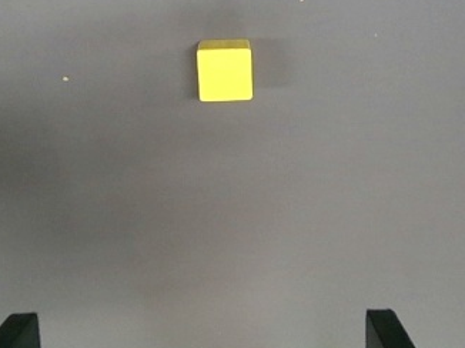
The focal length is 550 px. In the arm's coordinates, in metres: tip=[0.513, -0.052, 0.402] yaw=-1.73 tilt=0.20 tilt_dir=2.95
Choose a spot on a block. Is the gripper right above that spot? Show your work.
Block: pixel (224, 72)
Spot straight below the gripper: (226, 65)
Error right in the image ≈ -0.002 m
Error up in the image ≈ -0.006 m
Image right, in the arm's axes = (cos(yaw), sin(yaw)) = (cos(-1.73), sin(-1.73)) = (-0.159, -0.987)
Image up, in the arm's axes = (-sin(yaw), cos(yaw)) = (0.987, -0.159)
Move = error right × image right + error up × image up = -0.002 × (-0.159, -0.987) + (-0.006) × (0.987, -0.159) = (-0.006, 0.003) m
Goal = tip + move = (0.513, -0.052) + (-0.006, 0.003) = (0.507, -0.049) m
Length of the move = √((-0.006)² + 0.003²) = 0.007 m
Lined up (within 0.02 m)? 0.007 < 0.02, so yes
